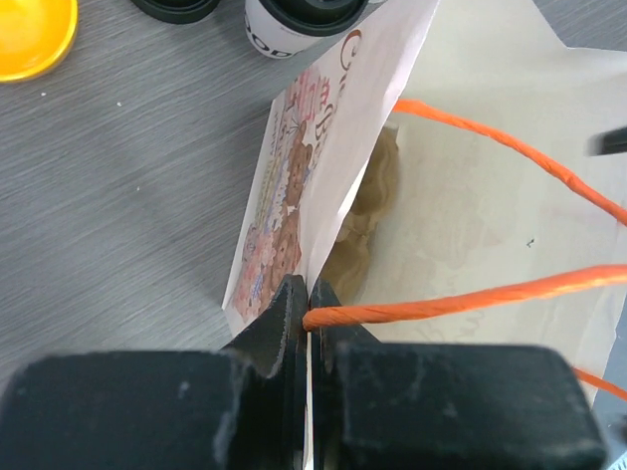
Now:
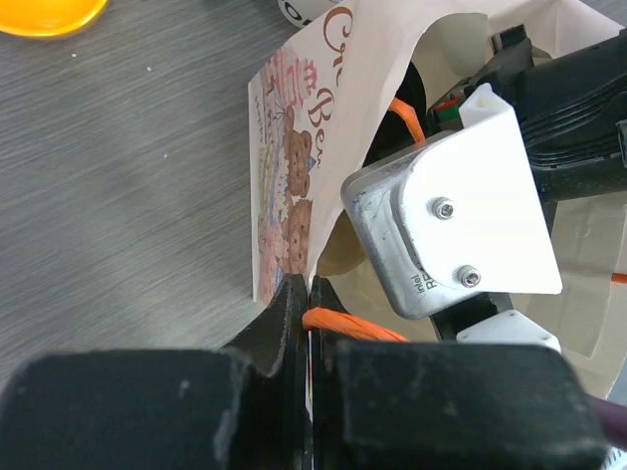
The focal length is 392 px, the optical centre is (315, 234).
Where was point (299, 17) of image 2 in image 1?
[266, 48]
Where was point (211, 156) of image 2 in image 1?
[184, 187]
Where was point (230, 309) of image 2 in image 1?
[209, 338]
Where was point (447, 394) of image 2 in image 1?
on the gripper
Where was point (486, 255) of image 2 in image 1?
moved
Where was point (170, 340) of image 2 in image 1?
hidden
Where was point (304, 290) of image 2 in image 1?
on the gripper
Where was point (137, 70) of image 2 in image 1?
[107, 105]
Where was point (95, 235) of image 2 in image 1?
[69, 270]
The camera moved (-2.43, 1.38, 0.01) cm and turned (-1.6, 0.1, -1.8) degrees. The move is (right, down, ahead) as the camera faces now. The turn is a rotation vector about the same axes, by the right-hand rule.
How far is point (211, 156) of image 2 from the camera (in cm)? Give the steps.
Match in image 1: (184, 187)
Lens distortion: small
Corrected for the turn = (184, 187) rotated by (1.6, -0.1, 1.8) degrees = (184, 172)
Disparity in x = 184 − 211 = -27 px
Pixels from centre = 184 − 315 = -131 px
Depth = (focal length × move right − pixels from centre × move ahead) / disparity = (392 × (-2.43) − (-131) × 0.01) / (-27) = (-952.56 − (-1.31)) / (-27) = -951.25 / (-27) = 35.2 cm
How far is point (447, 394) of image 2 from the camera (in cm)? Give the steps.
Match in image 1: it moves with the camera, so can't triangulate
Estimated depth ≈ 3.2 cm
